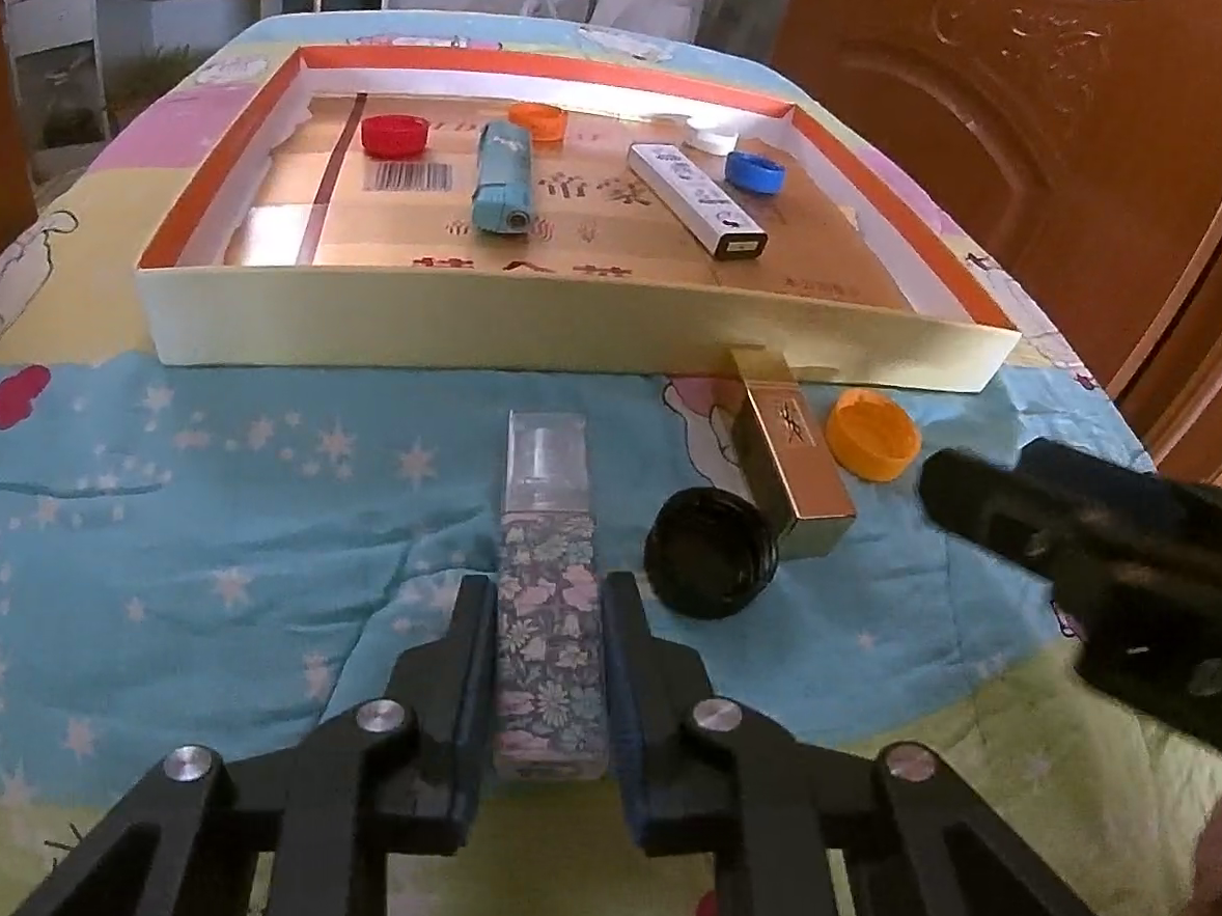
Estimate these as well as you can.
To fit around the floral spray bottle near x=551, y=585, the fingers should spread 1.8 centimeters.
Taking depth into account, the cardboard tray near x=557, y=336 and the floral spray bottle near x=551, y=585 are 7.8 centimeters apart.
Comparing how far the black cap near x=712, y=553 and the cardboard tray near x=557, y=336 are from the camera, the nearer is the black cap.
